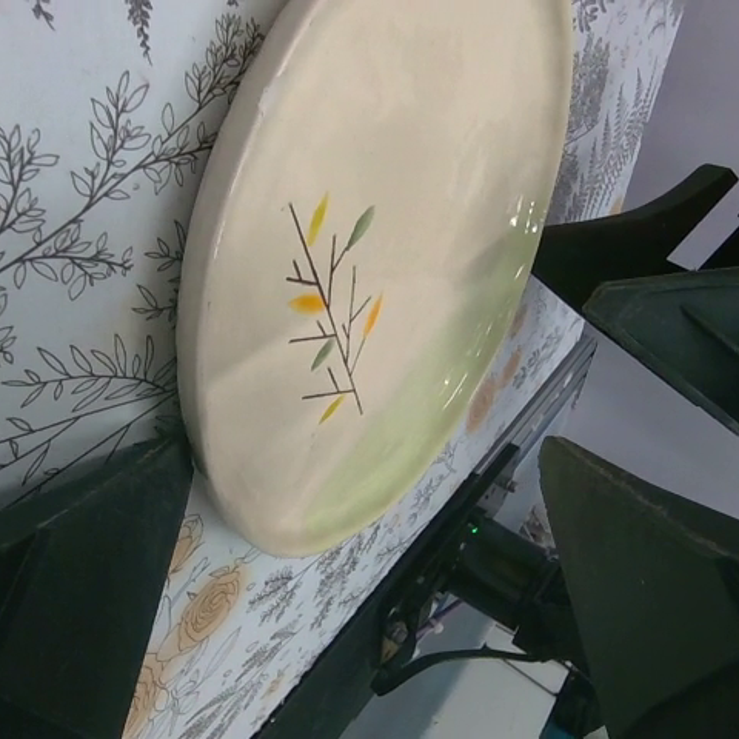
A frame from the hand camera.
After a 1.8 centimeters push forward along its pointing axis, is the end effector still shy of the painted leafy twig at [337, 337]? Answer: yes
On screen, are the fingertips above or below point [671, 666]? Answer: In the camera image, the fingertips are above point [671, 666].
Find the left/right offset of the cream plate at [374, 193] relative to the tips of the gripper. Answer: About 0.3 centimeters right.
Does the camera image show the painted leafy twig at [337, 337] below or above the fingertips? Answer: In the camera image, the painted leafy twig at [337, 337] is above the fingertips.
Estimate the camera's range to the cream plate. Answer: That's 16.6 centimeters.
